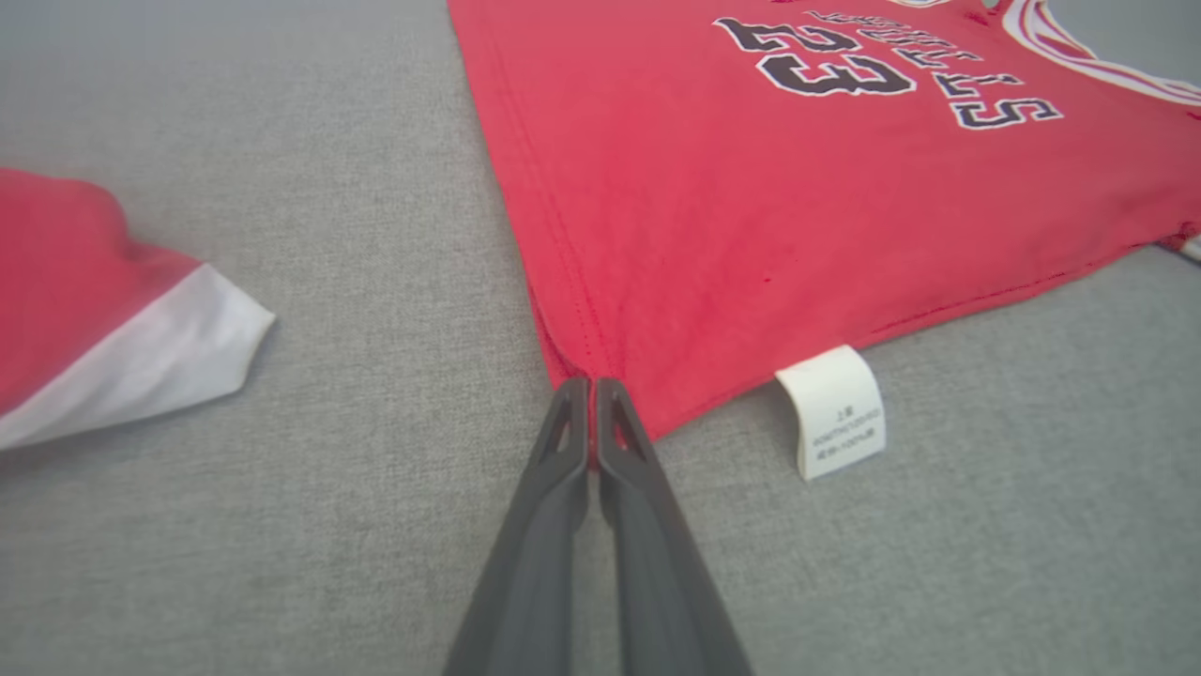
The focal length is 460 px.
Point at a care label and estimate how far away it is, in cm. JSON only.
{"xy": [833, 409], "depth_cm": 11.5}
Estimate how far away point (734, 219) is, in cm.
15.5
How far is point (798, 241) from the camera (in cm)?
15.1
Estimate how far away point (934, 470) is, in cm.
12.2
